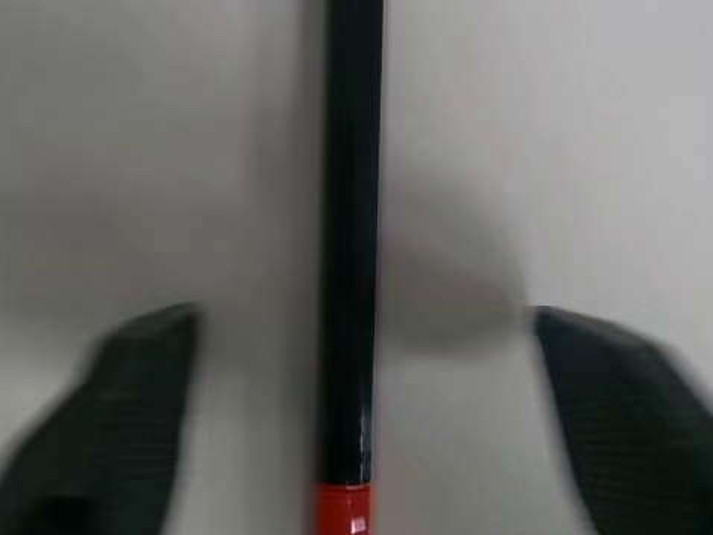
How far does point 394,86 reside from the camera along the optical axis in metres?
0.096

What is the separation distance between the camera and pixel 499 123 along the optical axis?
0.331 ft

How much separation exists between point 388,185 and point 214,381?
0.144 ft

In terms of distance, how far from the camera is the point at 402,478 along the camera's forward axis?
0.104 meters

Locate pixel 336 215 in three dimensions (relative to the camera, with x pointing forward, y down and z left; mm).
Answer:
(95, -8, 3)

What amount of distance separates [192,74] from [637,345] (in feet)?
0.251

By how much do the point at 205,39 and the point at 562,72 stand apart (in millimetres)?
59

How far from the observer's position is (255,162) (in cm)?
9.7

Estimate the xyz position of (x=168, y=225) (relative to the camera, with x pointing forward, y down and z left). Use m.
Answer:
(0.095, -0.007, 0.031)

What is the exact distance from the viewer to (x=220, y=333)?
0.323 ft

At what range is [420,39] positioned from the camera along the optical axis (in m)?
0.096

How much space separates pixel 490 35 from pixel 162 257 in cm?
6.5

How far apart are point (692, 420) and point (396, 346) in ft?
0.148

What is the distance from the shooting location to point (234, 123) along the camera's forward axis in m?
0.096

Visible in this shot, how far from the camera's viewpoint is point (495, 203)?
0.337 feet

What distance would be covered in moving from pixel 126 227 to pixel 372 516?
2.59 inches

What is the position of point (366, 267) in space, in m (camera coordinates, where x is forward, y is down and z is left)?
(0.097, 0.000, -0.001)

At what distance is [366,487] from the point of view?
10.2 cm
